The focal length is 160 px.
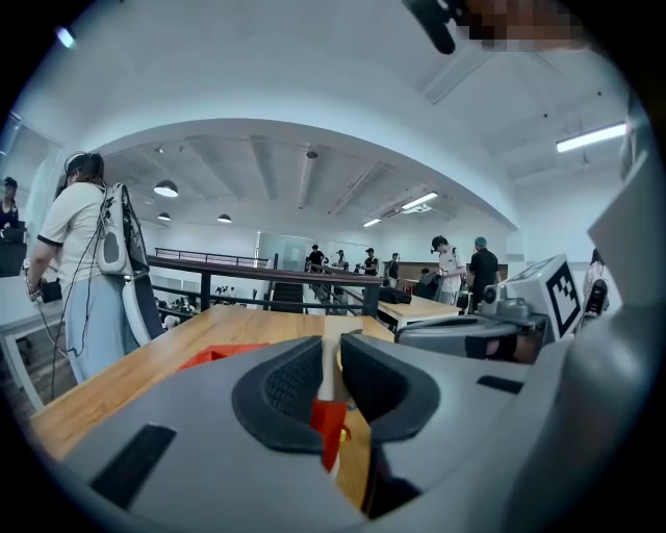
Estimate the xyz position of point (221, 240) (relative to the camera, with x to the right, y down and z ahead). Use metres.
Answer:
(-3.730, -0.699, 4.706)

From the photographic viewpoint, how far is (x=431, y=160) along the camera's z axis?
4.338 ft

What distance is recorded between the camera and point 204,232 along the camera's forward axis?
4.54 m

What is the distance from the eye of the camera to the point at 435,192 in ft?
10.03

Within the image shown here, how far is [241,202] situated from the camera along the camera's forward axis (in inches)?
190.17

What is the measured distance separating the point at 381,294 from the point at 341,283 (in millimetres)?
637

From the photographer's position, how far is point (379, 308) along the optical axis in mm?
1424

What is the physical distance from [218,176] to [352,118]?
422.5 centimetres

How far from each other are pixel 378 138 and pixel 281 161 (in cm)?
309.1

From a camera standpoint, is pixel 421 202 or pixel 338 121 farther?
pixel 421 202

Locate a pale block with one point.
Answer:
(330, 366)

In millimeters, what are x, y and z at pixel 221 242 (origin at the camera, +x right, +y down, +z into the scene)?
(-3729, -663, 4706)

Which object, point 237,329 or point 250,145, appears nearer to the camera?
point 237,329

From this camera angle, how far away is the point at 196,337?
1.435ft

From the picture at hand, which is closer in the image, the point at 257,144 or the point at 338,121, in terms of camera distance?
the point at 338,121

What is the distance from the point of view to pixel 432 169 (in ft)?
4.36

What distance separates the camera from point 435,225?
426.4 centimetres

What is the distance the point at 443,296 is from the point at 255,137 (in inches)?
173.08
